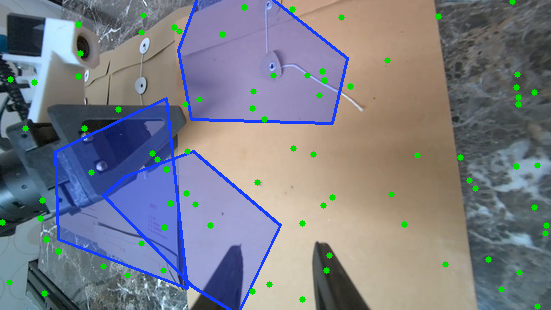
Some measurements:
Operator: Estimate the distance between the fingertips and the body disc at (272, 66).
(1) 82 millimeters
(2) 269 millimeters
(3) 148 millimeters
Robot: (3)
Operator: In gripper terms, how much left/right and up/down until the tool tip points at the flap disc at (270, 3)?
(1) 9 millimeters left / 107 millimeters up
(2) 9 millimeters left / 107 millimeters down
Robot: (1)
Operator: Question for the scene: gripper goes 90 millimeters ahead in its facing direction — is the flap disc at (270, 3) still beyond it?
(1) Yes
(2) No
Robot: (1)
